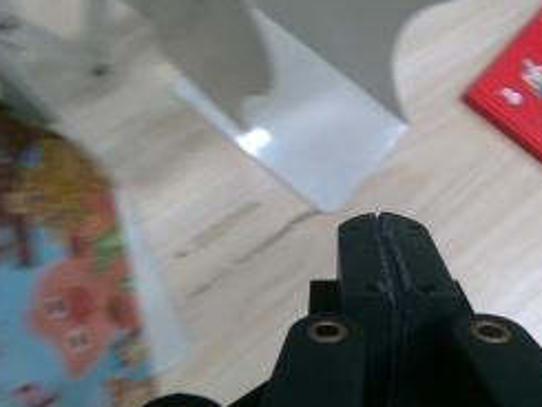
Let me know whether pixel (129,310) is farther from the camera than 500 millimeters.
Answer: No.
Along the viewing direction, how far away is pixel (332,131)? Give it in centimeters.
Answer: About 31 centimeters.
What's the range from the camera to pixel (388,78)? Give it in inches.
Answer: I'd say 12 inches.
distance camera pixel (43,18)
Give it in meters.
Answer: It's about 0.35 meters away.
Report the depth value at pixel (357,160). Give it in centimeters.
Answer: Maybe 31 centimeters.
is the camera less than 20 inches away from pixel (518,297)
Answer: Yes.
